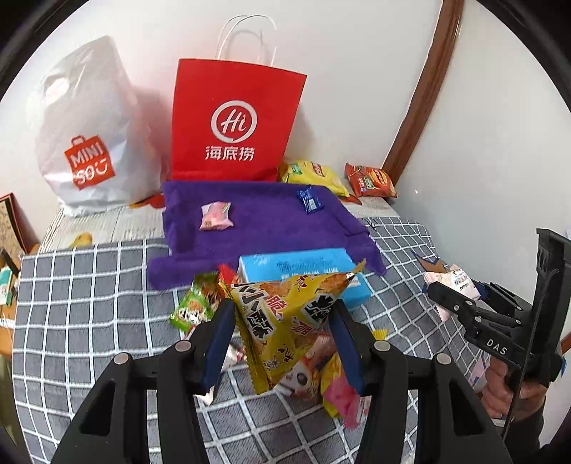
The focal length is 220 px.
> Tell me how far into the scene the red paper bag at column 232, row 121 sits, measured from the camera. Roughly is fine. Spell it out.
Three hundred forty-four millimetres.
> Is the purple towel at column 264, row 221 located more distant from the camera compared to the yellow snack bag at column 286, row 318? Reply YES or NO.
YES.
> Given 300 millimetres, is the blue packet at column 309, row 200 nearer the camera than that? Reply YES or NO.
NO.
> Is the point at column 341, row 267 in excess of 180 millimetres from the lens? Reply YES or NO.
YES.
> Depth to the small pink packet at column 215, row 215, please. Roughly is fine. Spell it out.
Three hundred fifty millimetres.
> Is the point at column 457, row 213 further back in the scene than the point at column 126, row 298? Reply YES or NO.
YES.
